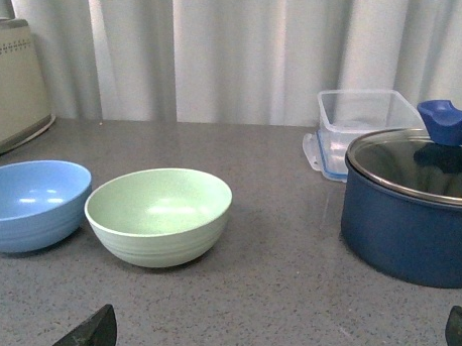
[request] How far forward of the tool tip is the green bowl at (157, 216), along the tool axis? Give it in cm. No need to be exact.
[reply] 30 centimeters
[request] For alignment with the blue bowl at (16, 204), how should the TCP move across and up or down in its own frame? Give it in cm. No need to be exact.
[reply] left 26 centimeters, then down 13 centimeters
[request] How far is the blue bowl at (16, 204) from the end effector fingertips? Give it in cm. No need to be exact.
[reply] 43 centimeters
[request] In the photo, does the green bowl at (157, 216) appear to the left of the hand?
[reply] yep
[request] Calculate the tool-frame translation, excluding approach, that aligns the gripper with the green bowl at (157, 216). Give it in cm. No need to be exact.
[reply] left 10 centimeters, then down 14 centimeters
